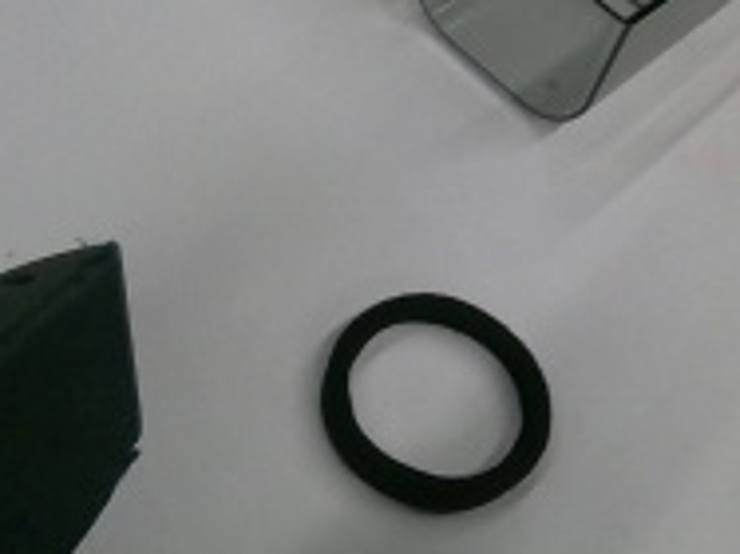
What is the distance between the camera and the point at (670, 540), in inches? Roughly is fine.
7 in.
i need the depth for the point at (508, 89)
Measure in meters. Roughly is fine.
0.23 m.
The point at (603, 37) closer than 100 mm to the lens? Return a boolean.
False
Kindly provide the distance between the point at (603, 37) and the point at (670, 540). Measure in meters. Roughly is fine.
0.11 m.
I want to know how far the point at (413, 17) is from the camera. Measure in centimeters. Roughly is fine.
24 cm.
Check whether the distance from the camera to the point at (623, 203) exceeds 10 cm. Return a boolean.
True
